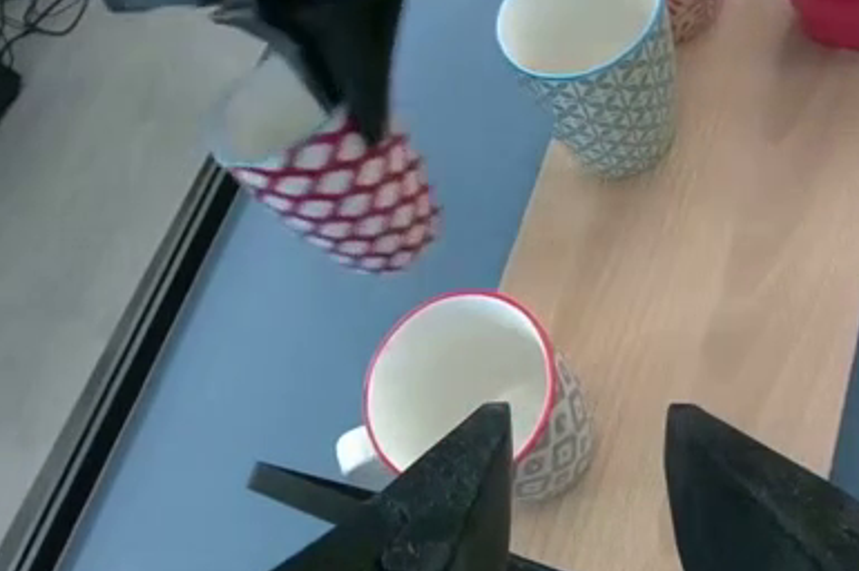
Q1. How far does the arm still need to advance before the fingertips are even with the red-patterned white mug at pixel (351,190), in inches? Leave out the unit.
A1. 9.6

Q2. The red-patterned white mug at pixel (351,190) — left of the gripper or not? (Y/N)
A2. Y

